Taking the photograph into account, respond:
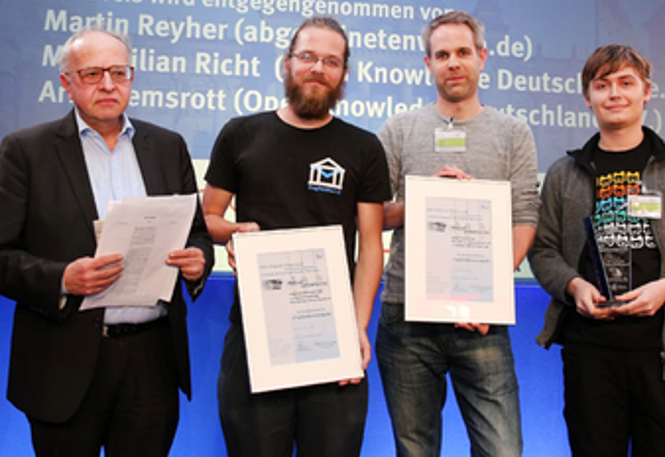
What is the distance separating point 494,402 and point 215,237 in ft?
3.45

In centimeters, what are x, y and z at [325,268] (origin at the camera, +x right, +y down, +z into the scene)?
(-2, 12, 206)

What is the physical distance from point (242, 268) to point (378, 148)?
0.59 metres

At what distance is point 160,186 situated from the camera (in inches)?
84.9

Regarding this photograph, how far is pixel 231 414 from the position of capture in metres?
2.10

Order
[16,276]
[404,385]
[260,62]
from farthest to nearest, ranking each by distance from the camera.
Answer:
[260,62], [404,385], [16,276]

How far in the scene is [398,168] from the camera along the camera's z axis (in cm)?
244

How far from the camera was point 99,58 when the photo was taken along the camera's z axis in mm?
2044

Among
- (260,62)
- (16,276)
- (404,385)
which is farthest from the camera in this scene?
(260,62)

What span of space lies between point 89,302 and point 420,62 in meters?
2.15

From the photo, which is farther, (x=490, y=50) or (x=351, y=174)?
(x=490, y=50)

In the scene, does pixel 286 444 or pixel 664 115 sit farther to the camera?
pixel 664 115

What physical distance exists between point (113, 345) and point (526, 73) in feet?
8.08

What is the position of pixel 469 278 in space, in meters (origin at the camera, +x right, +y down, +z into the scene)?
(0.43, 0.16, 2.21)

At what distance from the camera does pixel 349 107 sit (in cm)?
337

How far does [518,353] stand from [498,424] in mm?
1204

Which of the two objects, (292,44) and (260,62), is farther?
(260,62)

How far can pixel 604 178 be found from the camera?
2386mm

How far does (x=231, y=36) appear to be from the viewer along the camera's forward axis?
3287 mm

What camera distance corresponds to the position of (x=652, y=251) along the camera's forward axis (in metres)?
2.34

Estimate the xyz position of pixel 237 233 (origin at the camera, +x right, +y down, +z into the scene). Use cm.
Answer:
(-28, 1, 201)

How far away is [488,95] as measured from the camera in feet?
11.4

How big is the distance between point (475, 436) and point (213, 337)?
1.37 m
